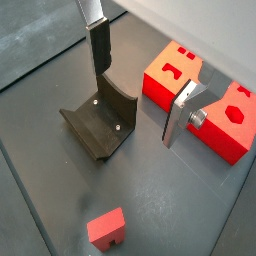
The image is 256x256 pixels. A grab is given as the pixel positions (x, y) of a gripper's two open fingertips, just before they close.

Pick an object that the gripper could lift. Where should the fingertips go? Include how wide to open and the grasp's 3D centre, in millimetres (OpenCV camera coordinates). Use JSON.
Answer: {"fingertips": [[103, 209], [113, 252]], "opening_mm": 39, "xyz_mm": [-21, 96, 195]}

